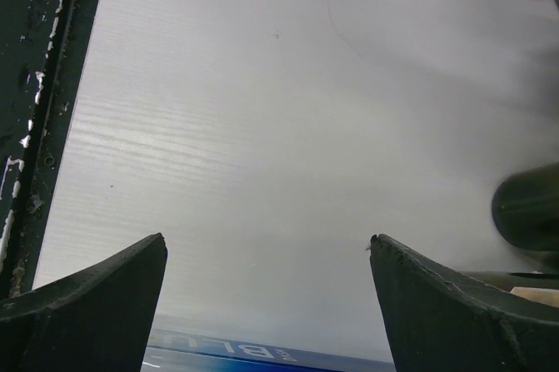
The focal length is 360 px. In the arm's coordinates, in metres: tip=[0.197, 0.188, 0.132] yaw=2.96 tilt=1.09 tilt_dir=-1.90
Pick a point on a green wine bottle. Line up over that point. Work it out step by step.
Green wine bottle: pixel (558, 207)
Where the gripper would land: (223, 252)
Gap right in the image ≈ 0.246 m
Gap up in the image ≈ 0.034 m
Image right, in the arm's axes = (cos(yaw), sin(yaw)) = (cos(2.96), sin(2.96)) = (-0.984, 0.181)
Image up, in the arm's axes = (-sin(yaw), cos(yaw)) = (-0.181, -0.984)
Move = gap right * image right + gap up * image up = 0.246 * (-0.984, 0.181) + 0.034 * (-0.181, -0.984) = (-0.248, 0.011) m
New position = tip + move = (0.197, 0.188) + (-0.248, 0.011) = (-0.051, 0.199) m
Distance to move = sqrt((-0.248)^2 + 0.011^2) = 0.248 m
Lined up before the move (within 0.02 m)? 0.248 >= 0.02, so no
